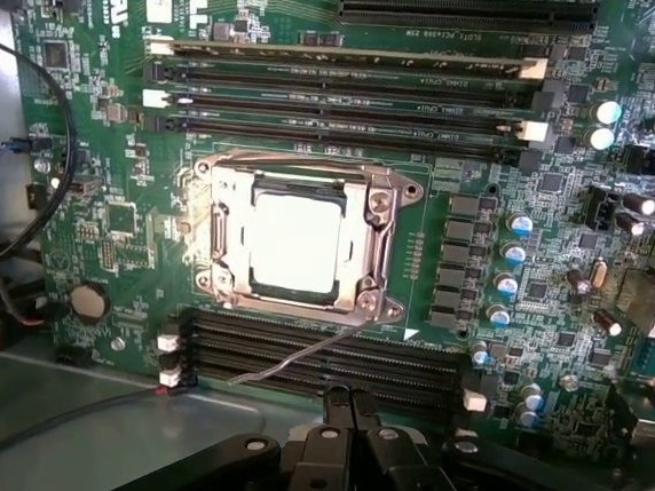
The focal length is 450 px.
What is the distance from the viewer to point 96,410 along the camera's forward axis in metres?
0.221

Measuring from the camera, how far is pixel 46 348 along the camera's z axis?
0.258 metres

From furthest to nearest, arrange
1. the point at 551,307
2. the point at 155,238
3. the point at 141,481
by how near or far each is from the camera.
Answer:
the point at 155,238 → the point at 551,307 → the point at 141,481

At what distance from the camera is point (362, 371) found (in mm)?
220

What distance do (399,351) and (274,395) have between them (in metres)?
0.072

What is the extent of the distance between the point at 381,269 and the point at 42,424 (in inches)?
6.97

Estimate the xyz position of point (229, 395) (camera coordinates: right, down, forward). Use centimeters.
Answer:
(-5.3, 8.1, 23.8)

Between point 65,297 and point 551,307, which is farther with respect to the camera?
point 65,297

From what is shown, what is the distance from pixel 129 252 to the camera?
22.9 cm

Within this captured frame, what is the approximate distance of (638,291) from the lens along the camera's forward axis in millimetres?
182

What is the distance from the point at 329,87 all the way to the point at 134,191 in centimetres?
10.8

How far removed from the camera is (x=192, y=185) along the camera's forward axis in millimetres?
212

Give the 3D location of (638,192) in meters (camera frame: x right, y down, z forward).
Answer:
(0.121, -0.020, 0.179)

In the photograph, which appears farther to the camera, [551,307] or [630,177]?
[551,307]

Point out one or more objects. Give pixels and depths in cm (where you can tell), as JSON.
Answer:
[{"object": "thin wire lever", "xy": [308, 351]}, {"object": "cpu", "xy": [296, 240], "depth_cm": 20.2}]

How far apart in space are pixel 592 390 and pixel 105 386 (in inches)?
9.65

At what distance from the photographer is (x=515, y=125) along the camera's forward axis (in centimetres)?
16.9

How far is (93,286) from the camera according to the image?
0.237 meters
